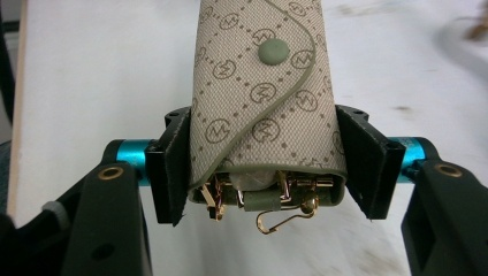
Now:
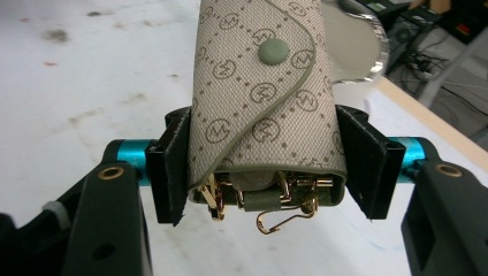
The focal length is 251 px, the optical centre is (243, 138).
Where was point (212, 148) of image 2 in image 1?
moved
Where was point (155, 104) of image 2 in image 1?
hidden
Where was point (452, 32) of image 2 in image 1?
out of view
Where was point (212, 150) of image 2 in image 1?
moved
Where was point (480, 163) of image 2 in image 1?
out of view
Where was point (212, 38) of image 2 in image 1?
moved
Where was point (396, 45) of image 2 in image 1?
out of view
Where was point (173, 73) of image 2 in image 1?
[401, 103]
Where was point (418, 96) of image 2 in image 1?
out of view
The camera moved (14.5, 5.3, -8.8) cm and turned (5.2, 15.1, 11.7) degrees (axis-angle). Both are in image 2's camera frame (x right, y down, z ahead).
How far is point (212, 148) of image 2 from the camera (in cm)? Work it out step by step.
Match in image 1: it moved, so can't triangulate
Estimated depth ~ 8.9 cm
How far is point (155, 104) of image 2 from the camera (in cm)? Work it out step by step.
Match in image 1: hidden, so can't triangulate
Estimated depth ~ 26.8 cm
